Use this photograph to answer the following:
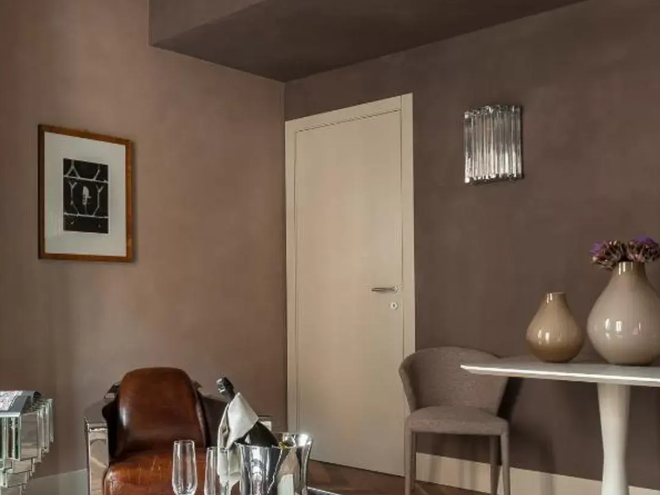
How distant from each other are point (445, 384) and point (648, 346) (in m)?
1.20

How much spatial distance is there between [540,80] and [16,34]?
2.64 metres

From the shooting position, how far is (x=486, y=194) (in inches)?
176

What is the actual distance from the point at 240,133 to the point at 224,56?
1.61 ft

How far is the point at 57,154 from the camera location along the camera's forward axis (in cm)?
382

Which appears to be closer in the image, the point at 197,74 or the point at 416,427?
the point at 416,427

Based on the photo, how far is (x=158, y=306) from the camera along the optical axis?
169 inches

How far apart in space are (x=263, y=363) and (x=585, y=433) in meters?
1.89

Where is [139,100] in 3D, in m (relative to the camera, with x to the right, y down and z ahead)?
(-1.06, -0.81, 4.31)

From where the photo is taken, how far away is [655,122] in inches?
157

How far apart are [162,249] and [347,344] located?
4.26ft

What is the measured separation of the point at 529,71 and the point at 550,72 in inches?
4.2

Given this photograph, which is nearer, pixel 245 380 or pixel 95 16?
pixel 95 16

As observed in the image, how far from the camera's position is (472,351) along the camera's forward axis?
4.29 meters

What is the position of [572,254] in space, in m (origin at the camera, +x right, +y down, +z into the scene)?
(1.16, 0.04, 4.19)

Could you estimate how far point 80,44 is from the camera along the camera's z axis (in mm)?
4008

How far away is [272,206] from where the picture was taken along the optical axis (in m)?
5.11

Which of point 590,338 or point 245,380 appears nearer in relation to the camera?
point 590,338

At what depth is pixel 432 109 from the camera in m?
4.66

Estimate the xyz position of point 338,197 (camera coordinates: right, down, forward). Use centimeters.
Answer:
(2, -30, 497)

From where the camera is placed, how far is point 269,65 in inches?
192
